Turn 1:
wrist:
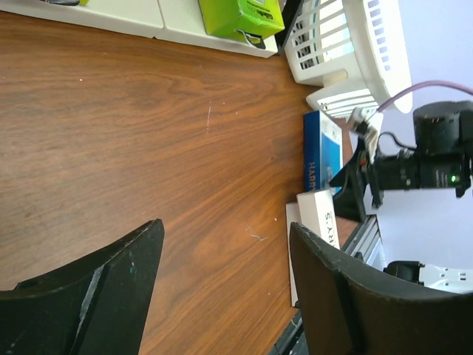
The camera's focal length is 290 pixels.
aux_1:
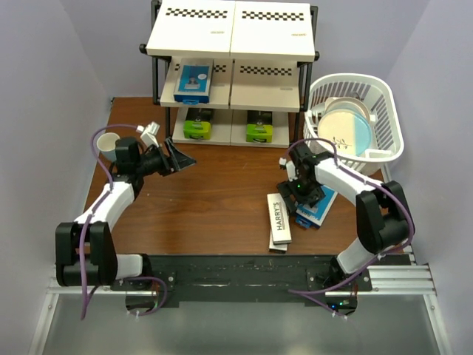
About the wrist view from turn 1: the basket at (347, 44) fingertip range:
434 mm
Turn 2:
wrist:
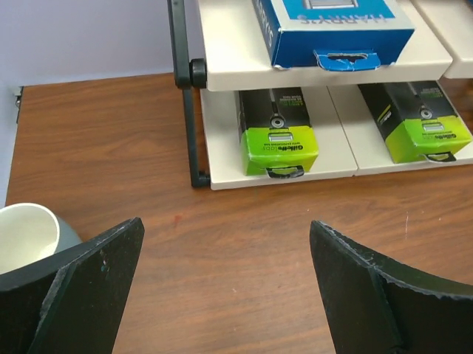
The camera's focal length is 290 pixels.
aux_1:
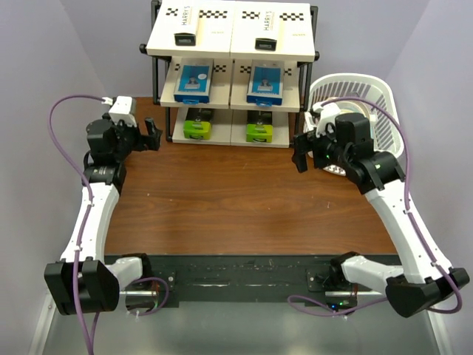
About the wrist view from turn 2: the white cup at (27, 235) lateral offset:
231 mm to the left
